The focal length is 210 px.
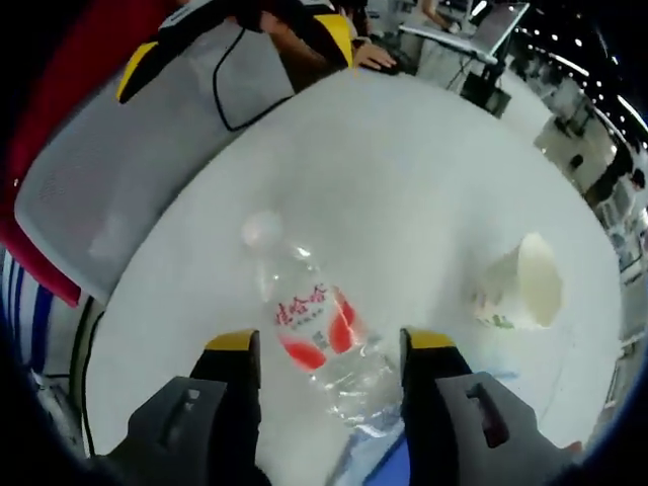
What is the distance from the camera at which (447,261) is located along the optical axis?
0.602 feet

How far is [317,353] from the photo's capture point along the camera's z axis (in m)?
0.101

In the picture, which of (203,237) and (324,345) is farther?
(203,237)

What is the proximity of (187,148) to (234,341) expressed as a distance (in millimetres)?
255

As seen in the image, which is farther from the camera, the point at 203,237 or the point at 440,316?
the point at 203,237

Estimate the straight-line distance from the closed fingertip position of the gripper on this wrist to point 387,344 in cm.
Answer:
5.1

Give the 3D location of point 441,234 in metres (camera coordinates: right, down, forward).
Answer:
(0.115, -0.004, 0.197)

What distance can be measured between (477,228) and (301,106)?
0.301 m

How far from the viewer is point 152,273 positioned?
16.6cm

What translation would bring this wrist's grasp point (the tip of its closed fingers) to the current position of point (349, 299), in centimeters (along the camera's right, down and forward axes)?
(0.6, -0.7, 4.0)

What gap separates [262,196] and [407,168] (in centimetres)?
16.8

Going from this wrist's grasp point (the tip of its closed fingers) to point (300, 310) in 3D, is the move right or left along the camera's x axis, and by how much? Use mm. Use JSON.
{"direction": "left", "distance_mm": 27}

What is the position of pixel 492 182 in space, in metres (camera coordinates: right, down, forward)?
(0.238, -0.082, 0.239)

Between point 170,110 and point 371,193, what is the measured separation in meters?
0.266

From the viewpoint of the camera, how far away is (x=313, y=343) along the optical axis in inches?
4.06

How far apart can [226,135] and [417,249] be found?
289 mm

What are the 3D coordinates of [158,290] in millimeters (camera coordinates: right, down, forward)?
(-169, 51, 160)

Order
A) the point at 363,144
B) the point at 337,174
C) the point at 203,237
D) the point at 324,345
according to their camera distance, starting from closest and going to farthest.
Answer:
the point at 324,345 < the point at 203,237 < the point at 337,174 < the point at 363,144

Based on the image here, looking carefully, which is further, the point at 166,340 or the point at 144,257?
the point at 144,257

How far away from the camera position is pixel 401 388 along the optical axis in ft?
0.440

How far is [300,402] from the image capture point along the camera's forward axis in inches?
5.07

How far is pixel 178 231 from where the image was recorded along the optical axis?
0.618 feet

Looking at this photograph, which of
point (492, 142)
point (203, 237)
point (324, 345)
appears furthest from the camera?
point (492, 142)

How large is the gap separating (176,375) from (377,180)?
0.281 meters

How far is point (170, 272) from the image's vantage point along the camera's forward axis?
16.9 centimetres

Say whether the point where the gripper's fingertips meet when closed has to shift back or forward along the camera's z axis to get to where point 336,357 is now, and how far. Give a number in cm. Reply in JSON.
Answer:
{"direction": "back", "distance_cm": 2.8}

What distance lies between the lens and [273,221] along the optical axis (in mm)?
197
